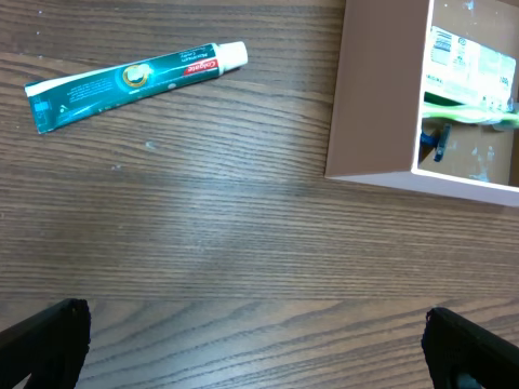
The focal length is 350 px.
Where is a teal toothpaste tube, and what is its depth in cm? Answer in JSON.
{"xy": [69, 97], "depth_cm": 22.4}
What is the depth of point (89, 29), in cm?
23.7
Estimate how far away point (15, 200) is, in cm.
22.8
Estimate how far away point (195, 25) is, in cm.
25.4
